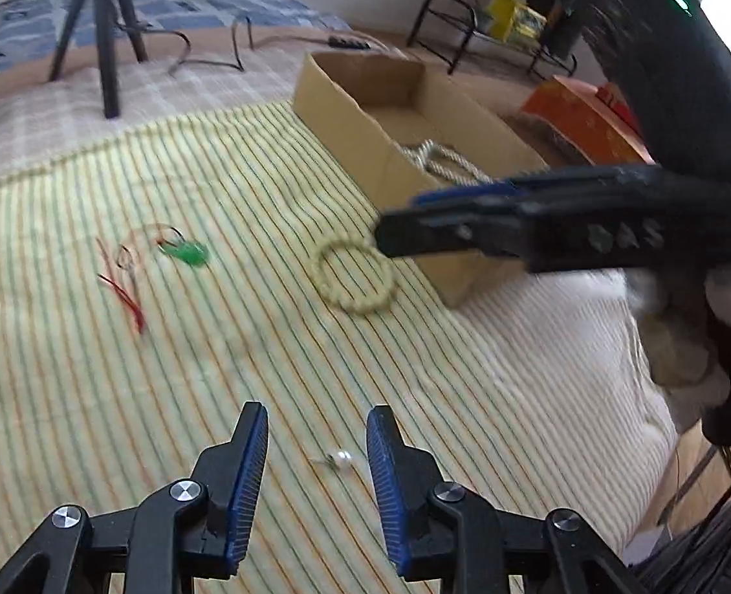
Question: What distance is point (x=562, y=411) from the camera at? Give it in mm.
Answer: 257 mm

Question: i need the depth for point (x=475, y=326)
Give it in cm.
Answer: 27.0 cm

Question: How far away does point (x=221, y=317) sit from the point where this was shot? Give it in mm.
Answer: 205 mm

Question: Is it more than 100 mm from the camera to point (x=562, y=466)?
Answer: yes

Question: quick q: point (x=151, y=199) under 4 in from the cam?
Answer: no

